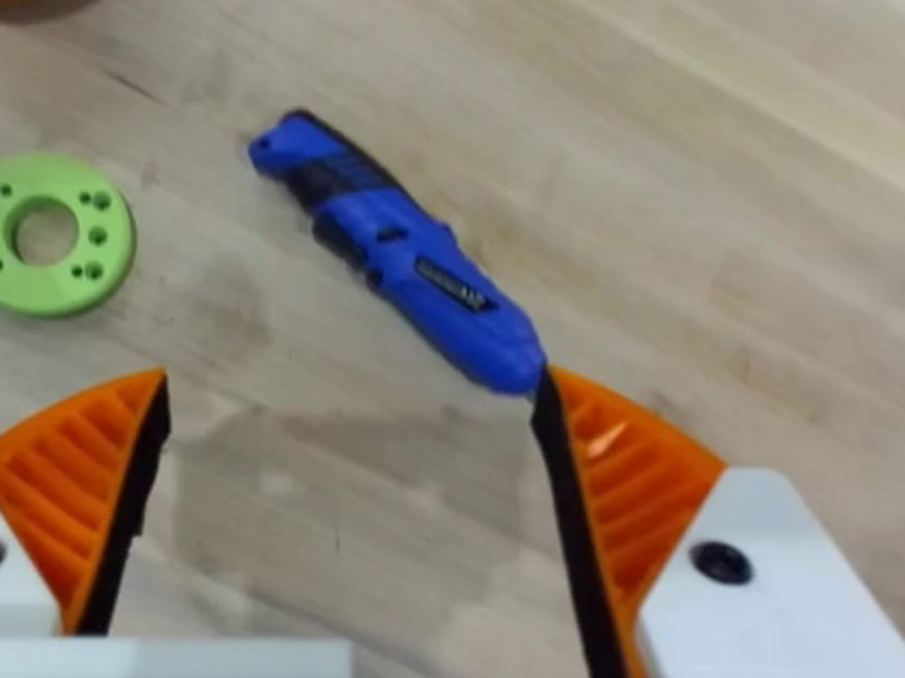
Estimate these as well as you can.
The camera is 44.1 centimetres above the table.
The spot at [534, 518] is 0.0 centimetres above the table.
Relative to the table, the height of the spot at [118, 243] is 1.9 centimetres.
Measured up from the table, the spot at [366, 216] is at 3.7 centimetres.
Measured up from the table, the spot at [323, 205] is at 3.1 centimetres.
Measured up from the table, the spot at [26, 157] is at 1.8 centimetres.
